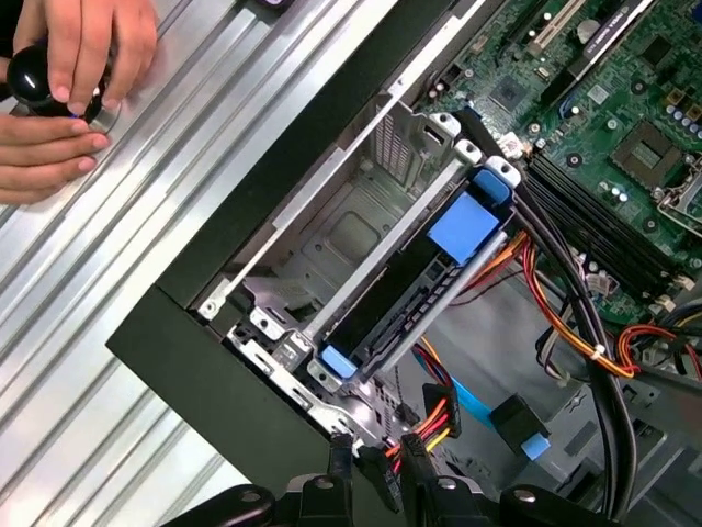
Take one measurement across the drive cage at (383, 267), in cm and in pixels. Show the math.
Actual size ≈ 13.6 cm
Edges: (280, 389), (480, 154)
Apparent size = √((480 − 280)² + (389 − 154)²) = 309 px
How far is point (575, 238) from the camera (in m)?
0.321
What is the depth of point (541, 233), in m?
0.265
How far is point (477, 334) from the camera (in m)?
0.347
